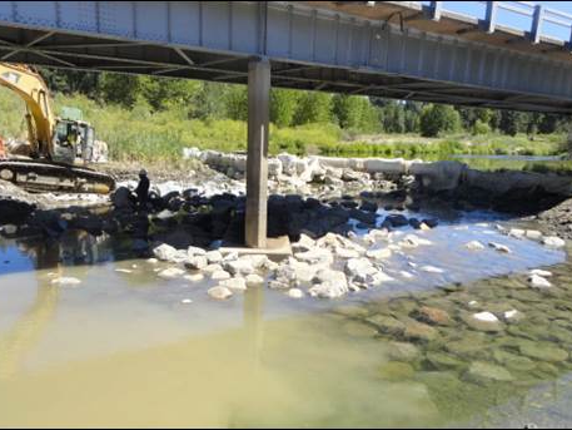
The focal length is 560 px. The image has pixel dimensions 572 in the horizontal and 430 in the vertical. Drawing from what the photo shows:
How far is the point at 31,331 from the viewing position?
816 cm

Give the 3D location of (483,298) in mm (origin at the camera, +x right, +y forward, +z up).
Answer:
(3851, 10924, -1634)

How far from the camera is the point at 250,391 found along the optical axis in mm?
6624

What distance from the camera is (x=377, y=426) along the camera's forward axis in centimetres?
593

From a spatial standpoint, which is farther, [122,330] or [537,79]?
[537,79]

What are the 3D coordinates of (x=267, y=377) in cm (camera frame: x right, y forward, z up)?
(-24, 702, -205)

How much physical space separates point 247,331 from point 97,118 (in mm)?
38236

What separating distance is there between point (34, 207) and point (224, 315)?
34.7 ft

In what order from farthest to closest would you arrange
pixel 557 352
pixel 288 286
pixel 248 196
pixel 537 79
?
1. pixel 537 79
2. pixel 248 196
3. pixel 288 286
4. pixel 557 352

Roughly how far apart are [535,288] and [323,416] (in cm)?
757

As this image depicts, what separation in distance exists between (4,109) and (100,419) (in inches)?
1446

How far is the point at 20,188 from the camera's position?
62.7 ft

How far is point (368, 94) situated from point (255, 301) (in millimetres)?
15841

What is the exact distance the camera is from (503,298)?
11.0 m

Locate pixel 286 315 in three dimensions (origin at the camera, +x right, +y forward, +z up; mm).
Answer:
(-1, 9407, -1687)

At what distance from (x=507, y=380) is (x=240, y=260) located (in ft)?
20.5

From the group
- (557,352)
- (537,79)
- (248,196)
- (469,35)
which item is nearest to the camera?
(557,352)

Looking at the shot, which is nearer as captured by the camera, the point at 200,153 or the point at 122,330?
the point at 122,330

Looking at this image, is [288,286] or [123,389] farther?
[288,286]

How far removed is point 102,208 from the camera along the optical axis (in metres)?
18.6

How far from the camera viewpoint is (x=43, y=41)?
13871mm

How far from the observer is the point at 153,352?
24.8ft

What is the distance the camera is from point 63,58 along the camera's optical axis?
54.7 feet
